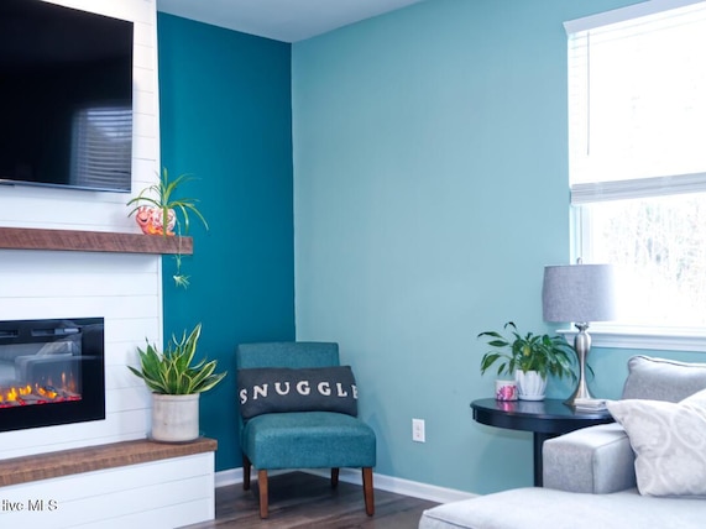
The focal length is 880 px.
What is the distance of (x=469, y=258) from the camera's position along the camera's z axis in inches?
166

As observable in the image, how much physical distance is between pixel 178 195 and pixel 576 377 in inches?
85.8

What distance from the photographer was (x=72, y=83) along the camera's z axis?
3.76 meters

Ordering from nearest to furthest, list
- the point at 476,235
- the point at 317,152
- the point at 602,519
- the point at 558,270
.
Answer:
the point at 602,519 < the point at 558,270 < the point at 476,235 < the point at 317,152

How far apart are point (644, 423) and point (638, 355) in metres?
0.82

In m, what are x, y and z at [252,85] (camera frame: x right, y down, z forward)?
(-0.56, -1.00, 4.94)

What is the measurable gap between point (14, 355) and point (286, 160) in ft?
6.59

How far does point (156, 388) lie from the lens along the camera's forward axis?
13.0ft

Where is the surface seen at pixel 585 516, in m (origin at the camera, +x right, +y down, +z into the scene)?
(0.63, 0.69, 2.41)

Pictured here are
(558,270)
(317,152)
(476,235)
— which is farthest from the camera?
(317,152)

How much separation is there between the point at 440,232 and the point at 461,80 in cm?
74

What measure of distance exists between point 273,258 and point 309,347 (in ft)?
2.16

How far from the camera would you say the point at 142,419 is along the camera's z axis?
4.05 meters

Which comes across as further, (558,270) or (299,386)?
(299,386)

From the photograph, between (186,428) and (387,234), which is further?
(387,234)

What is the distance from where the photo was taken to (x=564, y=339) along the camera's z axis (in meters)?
3.79

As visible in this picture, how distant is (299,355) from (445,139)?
52.7 inches

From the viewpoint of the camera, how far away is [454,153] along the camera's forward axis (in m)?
4.28

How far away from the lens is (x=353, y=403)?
4.39 meters

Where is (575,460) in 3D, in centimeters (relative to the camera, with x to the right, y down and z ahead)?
(69, 61, 274)

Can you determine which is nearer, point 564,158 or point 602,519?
point 602,519

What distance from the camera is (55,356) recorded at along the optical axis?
3.83m

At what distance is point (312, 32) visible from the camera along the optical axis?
4.95 metres
